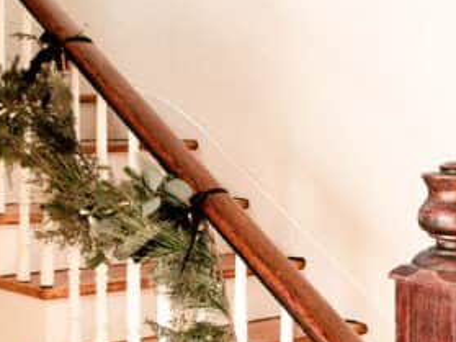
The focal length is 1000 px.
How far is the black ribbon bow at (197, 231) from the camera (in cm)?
204.1
